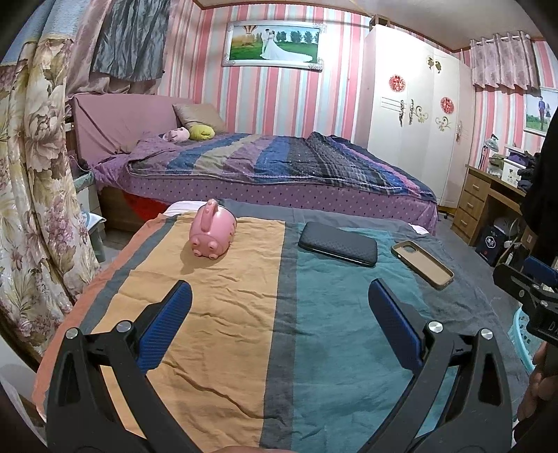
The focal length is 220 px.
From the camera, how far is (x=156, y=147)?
1.16 m

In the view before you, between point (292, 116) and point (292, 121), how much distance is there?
68 mm

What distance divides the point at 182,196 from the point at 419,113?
8.279 feet

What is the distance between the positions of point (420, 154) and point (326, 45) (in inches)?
72.66

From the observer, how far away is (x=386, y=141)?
2.05 m

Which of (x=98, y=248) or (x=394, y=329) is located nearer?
(x=394, y=329)

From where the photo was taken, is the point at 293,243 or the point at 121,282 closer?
the point at 121,282

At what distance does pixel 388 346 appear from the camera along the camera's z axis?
214mm

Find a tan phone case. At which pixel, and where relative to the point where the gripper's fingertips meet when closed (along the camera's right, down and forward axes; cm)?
(422, 260), offset (30.5, 4.6, 24.8)

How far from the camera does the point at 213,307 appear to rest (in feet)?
0.84

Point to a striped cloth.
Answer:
(223,314)

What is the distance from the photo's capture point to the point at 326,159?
45.59 inches

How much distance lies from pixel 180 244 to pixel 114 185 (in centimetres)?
103.4

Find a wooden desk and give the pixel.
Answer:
(488,195)

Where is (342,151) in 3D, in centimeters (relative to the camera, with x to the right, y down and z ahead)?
(53.8, -59.7, 169.5)

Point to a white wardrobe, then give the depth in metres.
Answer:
(412, 115), 1.878 metres

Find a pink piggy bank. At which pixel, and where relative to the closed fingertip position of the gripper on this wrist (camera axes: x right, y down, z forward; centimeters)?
[213,230], offset (-10.3, -2.1, 20.0)

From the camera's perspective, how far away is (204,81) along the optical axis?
7.911 feet

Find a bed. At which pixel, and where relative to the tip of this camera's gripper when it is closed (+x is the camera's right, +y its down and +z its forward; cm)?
(279, 171), offset (0.4, -26.9, 84.7)

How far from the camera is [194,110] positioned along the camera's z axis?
88.59 inches

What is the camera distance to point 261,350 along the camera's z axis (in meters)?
0.21

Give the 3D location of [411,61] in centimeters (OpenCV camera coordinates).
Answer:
(151.9, -184.9, 159.1)

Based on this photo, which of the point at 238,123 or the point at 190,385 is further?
the point at 238,123
